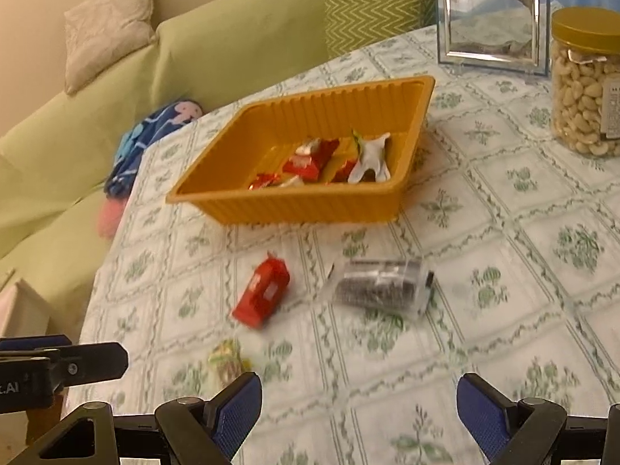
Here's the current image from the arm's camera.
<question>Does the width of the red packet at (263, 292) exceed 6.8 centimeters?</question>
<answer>no</answer>
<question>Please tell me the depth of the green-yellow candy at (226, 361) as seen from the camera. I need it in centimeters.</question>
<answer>31.5 centimeters</answer>
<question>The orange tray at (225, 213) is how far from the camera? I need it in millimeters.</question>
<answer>446 millimeters</answer>
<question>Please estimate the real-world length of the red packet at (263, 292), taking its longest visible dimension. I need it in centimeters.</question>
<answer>6.6 centimeters</answer>
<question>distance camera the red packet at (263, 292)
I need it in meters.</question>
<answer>0.351 meters</answer>
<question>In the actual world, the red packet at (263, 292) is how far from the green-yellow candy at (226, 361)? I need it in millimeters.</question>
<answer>68 millimeters</answer>
